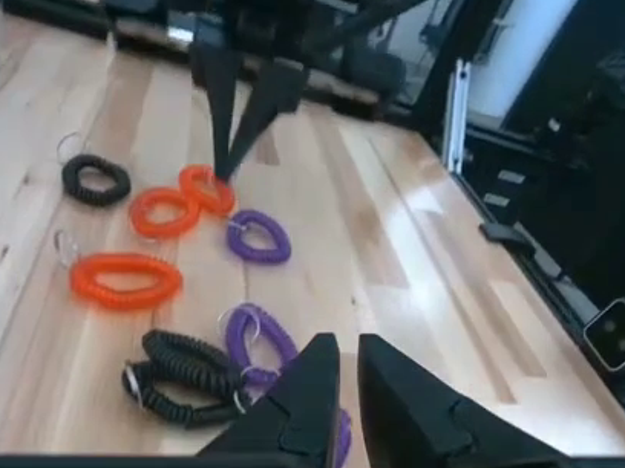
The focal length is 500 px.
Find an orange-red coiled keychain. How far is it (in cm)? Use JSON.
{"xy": [106, 262], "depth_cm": 28.4}
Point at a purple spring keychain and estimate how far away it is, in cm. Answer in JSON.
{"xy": [276, 254], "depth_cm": 34.5}
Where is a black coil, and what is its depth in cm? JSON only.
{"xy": [95, 198], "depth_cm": 32.9}
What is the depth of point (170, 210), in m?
0.357
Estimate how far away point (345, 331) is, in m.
0.318
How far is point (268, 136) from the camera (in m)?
0.515
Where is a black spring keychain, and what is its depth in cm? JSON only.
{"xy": [190, 364], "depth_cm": 24.0}
